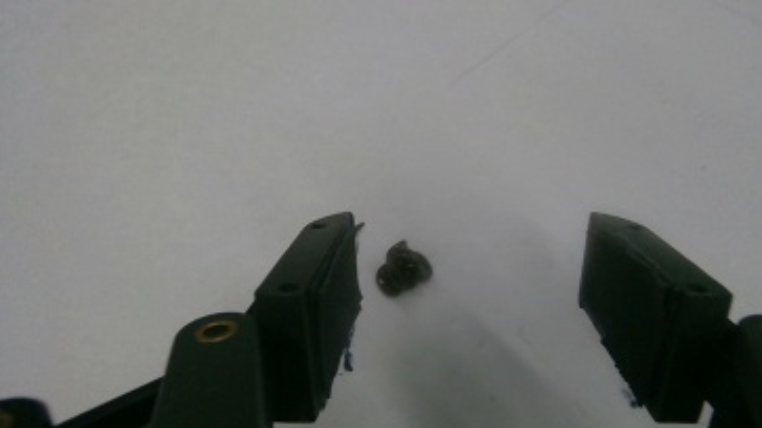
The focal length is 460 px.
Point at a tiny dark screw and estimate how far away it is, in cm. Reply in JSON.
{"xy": [401, 269], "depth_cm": 13.6}
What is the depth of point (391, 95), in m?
0.178
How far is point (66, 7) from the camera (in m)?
0.194
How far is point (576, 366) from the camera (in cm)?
12.8
